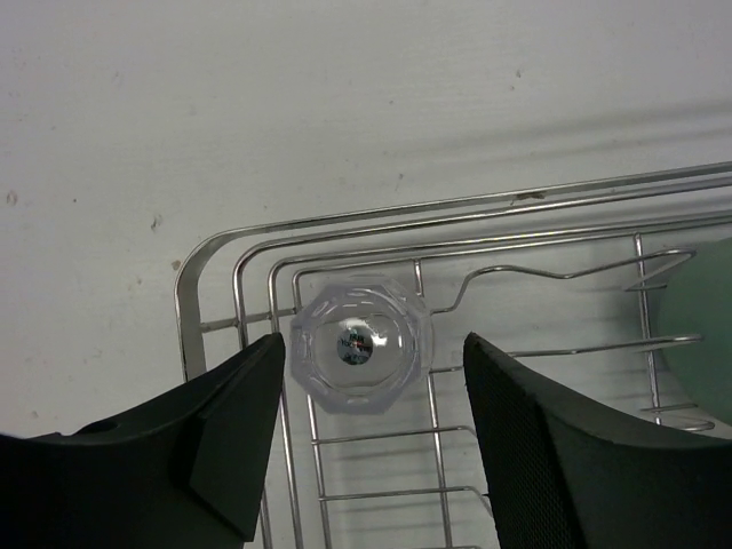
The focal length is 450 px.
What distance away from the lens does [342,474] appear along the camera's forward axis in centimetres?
25.5

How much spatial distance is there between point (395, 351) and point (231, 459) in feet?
0.23

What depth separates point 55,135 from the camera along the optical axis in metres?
0.26

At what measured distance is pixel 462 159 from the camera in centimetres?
24.8

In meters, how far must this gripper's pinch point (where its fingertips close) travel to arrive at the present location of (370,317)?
0.007

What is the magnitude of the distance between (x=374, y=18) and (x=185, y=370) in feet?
0.70

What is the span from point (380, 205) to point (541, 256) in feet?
0.30

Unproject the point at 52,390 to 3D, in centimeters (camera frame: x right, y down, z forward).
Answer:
(-19.1, 6.5, 26.3)

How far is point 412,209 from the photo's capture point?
249 millimetres

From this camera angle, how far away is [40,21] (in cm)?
26.0

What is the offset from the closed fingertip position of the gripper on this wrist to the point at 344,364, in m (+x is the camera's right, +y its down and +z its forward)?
(-0.009, 0.011, 0.006)

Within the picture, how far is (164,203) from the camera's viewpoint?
0.26 meters

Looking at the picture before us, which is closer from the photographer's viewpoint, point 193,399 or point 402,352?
point 193,399

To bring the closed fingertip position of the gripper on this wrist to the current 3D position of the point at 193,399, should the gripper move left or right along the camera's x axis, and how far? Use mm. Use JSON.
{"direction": "left", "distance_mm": 35}

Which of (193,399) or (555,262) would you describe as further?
(555,262)

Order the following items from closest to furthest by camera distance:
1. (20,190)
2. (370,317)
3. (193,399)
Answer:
(193,399) < (370,317) < (20,190)

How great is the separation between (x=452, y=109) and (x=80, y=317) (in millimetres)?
246

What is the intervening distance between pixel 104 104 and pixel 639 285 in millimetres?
320

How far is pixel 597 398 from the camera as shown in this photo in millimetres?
245

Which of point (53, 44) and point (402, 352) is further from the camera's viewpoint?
point (53, 44)

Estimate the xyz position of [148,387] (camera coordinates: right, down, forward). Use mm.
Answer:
(-132, 61, 260)

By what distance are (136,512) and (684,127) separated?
0.957 feet

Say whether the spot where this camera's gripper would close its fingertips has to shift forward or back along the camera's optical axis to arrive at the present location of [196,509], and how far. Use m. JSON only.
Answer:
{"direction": "back", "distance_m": 0.071}

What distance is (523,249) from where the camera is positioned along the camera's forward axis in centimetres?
24.6

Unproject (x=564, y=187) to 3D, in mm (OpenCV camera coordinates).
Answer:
(103, -52, 244)

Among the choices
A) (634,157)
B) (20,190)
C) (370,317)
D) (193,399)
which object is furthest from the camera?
(20,190)

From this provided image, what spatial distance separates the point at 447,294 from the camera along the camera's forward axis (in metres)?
0.25
